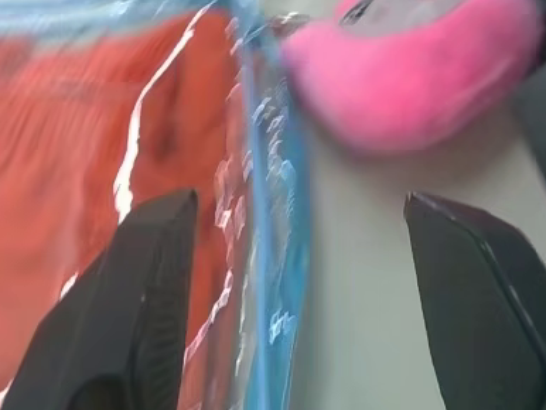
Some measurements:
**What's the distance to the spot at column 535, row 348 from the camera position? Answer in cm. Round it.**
6 centimetres

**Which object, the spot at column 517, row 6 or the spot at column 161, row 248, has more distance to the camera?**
the spot at column 517, row 6

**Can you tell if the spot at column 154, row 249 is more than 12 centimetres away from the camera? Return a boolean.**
false

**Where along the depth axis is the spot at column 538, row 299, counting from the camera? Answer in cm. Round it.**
7 centimetres

